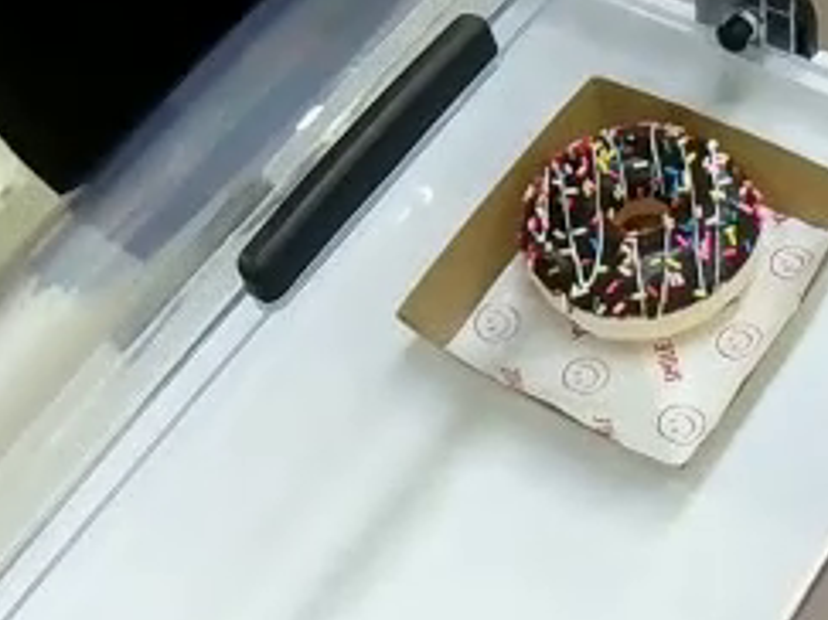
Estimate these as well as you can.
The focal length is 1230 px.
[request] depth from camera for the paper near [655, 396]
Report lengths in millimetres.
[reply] It's about 465 millimetres away.
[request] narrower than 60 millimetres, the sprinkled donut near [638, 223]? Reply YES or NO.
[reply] NO.
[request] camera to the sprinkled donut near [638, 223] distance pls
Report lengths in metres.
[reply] Approximately 0.485 metres.
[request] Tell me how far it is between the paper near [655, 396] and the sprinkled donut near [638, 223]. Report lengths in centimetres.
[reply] They're about 7.0 centimetres apart.
